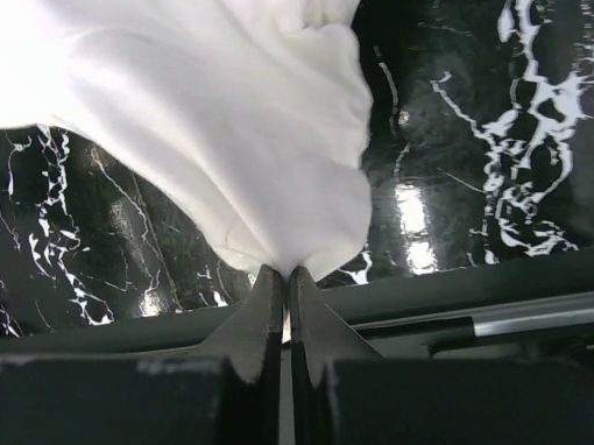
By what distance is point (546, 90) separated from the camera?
0.255m

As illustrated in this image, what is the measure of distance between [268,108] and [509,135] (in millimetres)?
150

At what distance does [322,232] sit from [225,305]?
0.627ft

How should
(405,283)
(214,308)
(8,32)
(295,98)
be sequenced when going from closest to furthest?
(295,98), (8,32), (405,283), (214,308)

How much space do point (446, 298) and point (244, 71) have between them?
20.4 centimetres

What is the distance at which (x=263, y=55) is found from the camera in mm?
213

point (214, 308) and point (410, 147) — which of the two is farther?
point (214, 308)

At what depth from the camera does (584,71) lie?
0.817ft

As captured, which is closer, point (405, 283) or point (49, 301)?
point (405, 283)

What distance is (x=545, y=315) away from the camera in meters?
0.303

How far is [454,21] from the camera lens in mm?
250

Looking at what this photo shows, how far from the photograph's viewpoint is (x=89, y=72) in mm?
214

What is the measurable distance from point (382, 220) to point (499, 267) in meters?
0.082

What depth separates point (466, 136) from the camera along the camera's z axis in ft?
0.888

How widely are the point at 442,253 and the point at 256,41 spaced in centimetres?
17.6

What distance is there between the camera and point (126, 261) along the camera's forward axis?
33.9 centimetres

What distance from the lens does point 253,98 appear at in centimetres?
20.8

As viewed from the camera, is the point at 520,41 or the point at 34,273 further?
the point at 34,273

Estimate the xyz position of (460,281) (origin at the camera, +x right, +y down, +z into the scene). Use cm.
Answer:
(10.9, 3.9, 30.6)

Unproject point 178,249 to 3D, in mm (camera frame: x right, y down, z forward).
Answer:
(-85, 20, 329)

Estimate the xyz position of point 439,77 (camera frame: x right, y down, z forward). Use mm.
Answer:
(82, -83, 262)

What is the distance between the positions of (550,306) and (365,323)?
0.406 ft

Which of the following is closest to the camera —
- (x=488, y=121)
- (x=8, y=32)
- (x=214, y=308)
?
(x=8, y=32)
